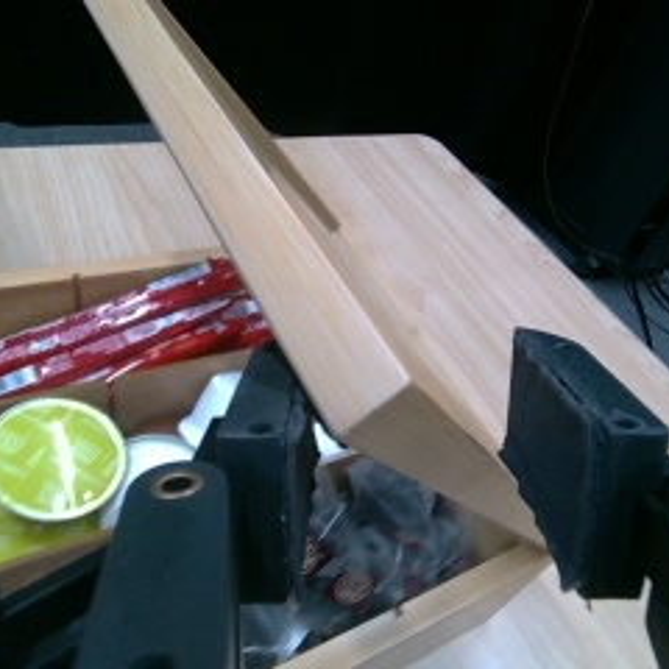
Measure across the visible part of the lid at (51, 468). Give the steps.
Real size ≈ 4.9 cm
Opposite edges: (51, 400), (51, 519)
Apparent size = 519 - 400 = 119 px
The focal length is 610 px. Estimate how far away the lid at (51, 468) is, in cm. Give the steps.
Depth = focal length × real size / apparent size = 610 × 4.9 / 119 = 25.1 cm
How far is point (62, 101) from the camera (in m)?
1.369
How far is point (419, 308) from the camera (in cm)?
47.2
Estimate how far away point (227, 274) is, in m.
0.329
